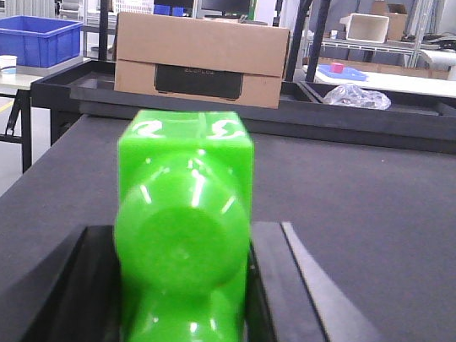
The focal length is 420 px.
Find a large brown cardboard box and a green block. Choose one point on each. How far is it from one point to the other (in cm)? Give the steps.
Large brown cardboard box: pixel (177, 57), depth ≈ 109.7 cm
Green block: pixel (187, 163), depth ≈ 9.3 cm
Difference in the image plane ≈ 20.3 cm
Depth difference = 109.7 − 9.3 = 100.4 cm
Distance = √(difference in the image plane² + depth difference²) = √(20.3² + 100.4²) = 102.4 cm
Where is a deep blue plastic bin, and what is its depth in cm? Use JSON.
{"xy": [42, 41], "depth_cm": 163.3}
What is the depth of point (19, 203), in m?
0.688
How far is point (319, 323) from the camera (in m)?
0.074
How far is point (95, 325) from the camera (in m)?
0.088
